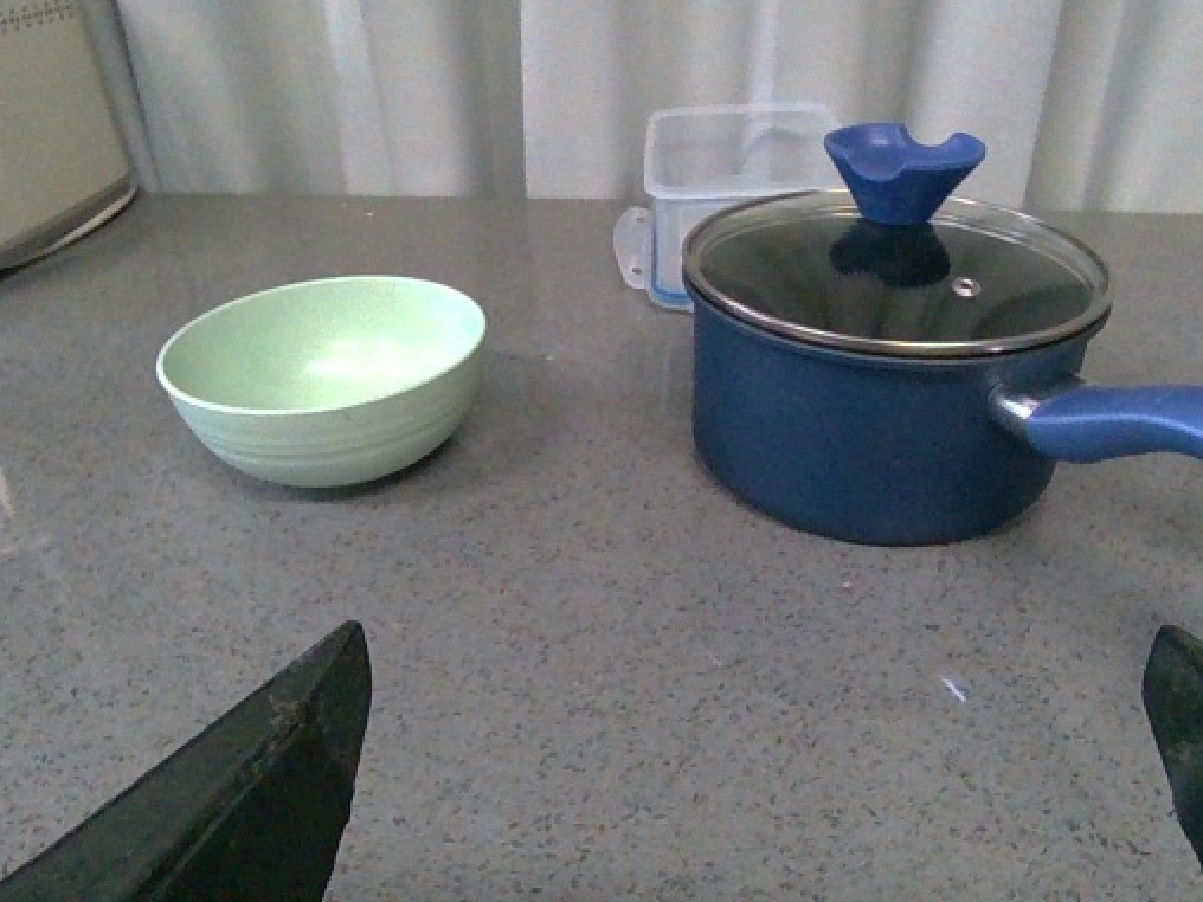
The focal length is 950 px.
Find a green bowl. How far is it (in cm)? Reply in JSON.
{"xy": [316, 384], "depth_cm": 44.7}
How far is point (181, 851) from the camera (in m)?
0.068
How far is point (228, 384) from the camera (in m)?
0.413
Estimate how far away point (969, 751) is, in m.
0.280
